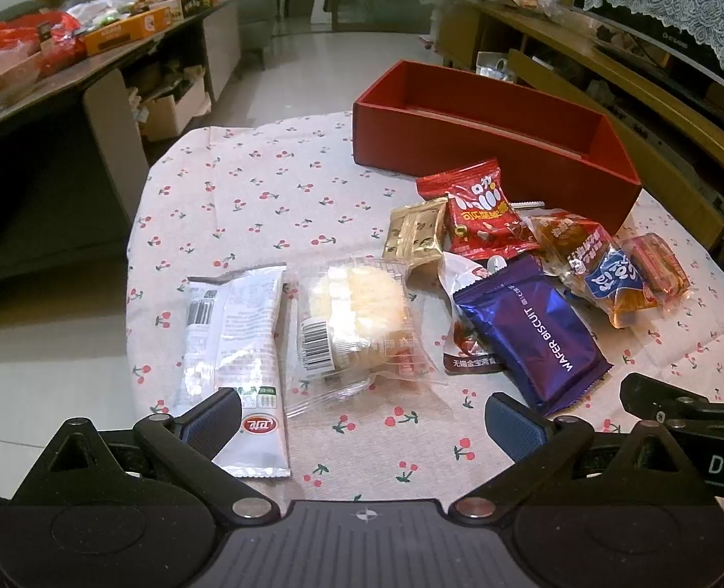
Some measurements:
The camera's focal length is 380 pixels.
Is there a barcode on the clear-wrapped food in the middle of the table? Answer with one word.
Yes
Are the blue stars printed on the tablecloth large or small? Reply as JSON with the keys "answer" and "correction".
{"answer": null, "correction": "The tablecloth is not printed with blue stars; it has small red cherries with green leaves."}
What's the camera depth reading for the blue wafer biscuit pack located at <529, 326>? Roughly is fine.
224 mm.
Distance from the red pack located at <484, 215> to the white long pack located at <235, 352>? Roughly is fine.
210 mm.
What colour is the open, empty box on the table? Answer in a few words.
Dark red
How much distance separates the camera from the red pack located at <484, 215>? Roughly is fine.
286 mm.
